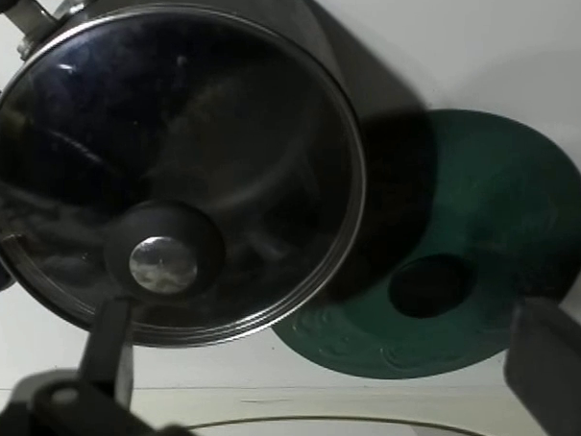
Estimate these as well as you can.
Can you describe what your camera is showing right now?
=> I'm looking down at a pot with a dark, see-through lid that has a metal rim and a round knob. Next to it, partly in its shadow, is a round green lid-like object with a dark center, resting on a pale surface. Dark parts of what looks like my gripper show at the bottom left and the right edge.
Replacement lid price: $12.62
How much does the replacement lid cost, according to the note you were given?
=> The replacement lid costs $12.62.
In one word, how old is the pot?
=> Unknown
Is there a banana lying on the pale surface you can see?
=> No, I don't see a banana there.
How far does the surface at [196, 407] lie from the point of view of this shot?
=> Approx. 584 mm
